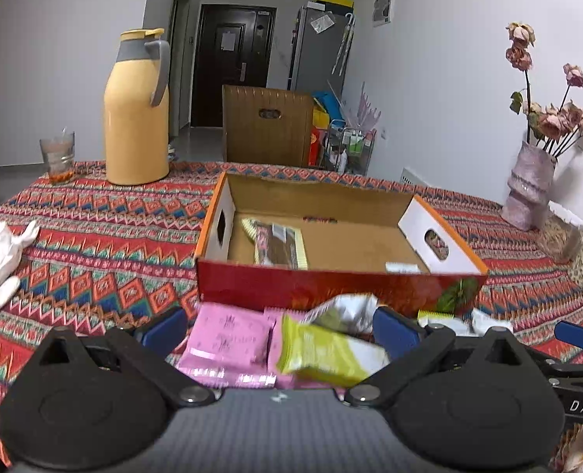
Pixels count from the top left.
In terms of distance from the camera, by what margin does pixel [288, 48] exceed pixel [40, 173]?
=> Just about 71.3 inches.
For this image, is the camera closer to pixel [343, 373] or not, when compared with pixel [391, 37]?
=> Yes
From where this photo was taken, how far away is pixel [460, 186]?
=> About 44.1 inches from the camera.
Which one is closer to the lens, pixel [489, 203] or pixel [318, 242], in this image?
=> Pixel [318, 242] sits closer.
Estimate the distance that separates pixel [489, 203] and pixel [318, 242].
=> Close to 28.0 inches.
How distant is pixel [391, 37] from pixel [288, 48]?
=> Looks like 114.2 inches.
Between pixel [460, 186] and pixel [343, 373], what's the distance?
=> Estimated: 47.5 inches.
